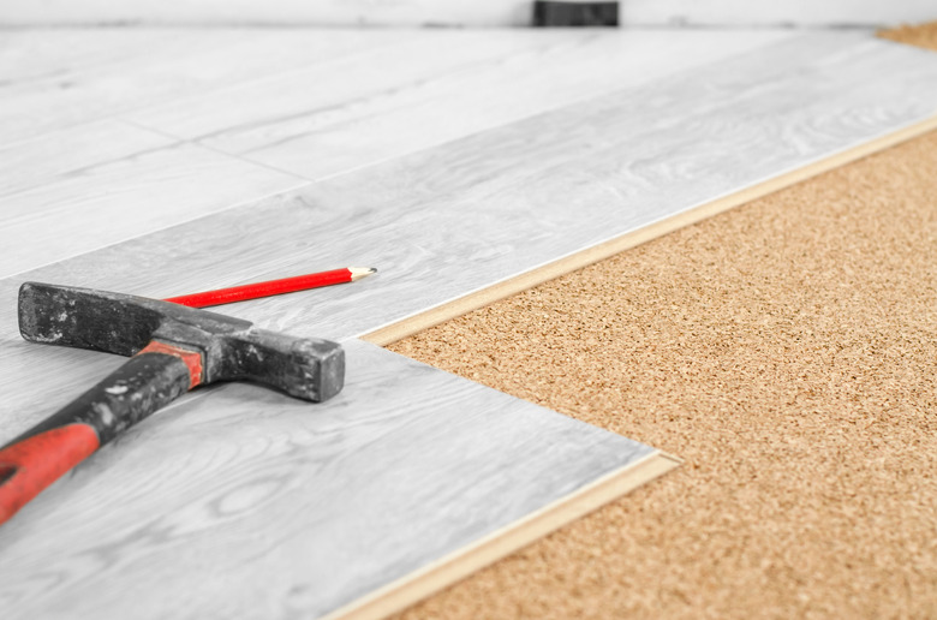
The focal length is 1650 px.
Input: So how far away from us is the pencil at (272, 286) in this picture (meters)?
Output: 0.956 m
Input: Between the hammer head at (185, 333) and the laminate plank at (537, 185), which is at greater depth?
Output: the laminate plank
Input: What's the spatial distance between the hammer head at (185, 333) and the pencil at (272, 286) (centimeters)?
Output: 11.5 cm
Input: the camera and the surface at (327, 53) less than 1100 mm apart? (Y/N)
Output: N
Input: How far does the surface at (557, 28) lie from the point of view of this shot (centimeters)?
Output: 155.4 cm
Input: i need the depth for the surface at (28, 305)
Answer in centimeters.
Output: 88.3 cm
